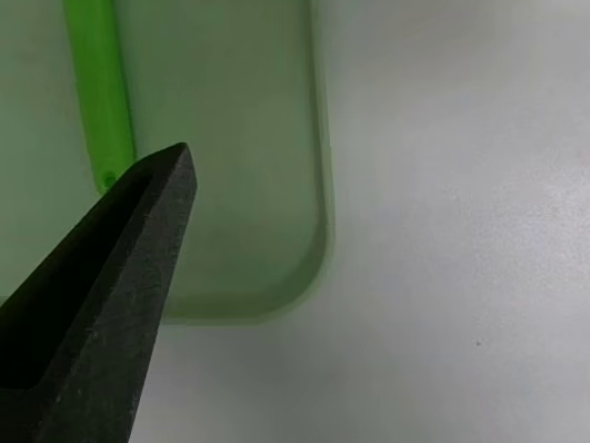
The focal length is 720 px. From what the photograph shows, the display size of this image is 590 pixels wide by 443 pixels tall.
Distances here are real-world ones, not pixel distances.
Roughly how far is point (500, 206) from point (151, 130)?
12.2cm

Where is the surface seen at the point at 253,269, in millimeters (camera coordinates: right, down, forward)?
(-14, 17, 263)

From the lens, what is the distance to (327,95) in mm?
241

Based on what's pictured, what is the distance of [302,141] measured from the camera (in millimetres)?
246

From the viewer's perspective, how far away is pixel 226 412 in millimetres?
284

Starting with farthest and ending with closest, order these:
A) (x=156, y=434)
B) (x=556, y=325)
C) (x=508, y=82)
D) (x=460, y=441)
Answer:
1. (x=156, y=434)
2. (x=460, y=441)
3. (x=556, y=325)
4. (x=508, y=82)

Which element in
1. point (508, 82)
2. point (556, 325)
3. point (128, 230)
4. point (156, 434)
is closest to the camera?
point (128, 230)

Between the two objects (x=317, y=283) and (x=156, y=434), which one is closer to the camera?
(x=317, y=283)

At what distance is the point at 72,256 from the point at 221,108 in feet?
0.521

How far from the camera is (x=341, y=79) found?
9.41 inches

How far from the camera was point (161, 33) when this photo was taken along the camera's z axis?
243 millimetres

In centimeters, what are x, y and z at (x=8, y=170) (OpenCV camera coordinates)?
(-9.8, -1.8, 26.7)

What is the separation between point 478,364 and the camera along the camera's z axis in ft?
0.857

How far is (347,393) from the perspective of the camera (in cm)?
27.4

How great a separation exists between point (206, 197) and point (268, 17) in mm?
65

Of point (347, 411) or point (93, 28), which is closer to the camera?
point (93, 28)

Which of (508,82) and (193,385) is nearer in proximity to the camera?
(508,82)

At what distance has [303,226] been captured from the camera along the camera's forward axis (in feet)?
0.837

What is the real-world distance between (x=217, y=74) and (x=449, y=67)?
0.252ft

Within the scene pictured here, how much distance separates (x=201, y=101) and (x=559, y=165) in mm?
122

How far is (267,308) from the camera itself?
0.875ft

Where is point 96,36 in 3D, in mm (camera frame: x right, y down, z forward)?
(-61, -58, 235)

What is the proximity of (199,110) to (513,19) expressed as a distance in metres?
0.108
